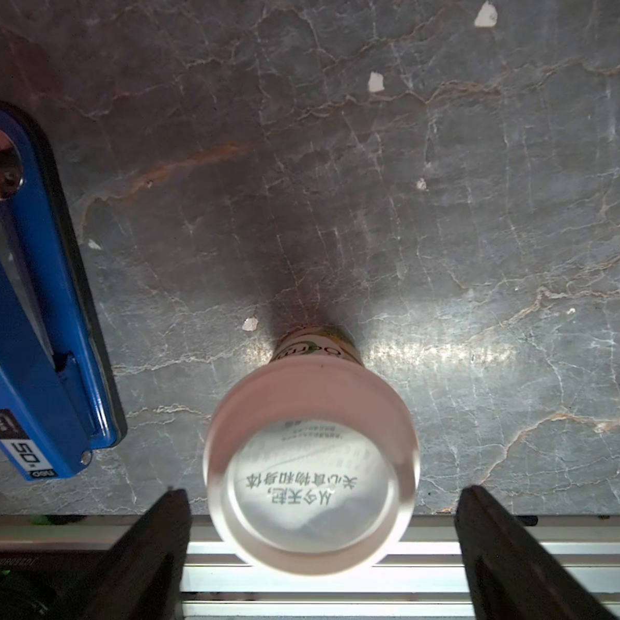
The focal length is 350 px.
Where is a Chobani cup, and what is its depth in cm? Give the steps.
Pixel: (312, 455)
Edges: (233, 545), (392, 389)
Size in the image = √((392 - 233)² + (545 - 389)²) = 223 px
True size ≈ 6.8 cm
Depth = focal length · true size / size in the image = 350 · 6.8 / 223 = 10.7 cm
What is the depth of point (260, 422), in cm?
9.8
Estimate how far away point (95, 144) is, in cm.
15.2
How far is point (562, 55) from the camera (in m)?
0.142
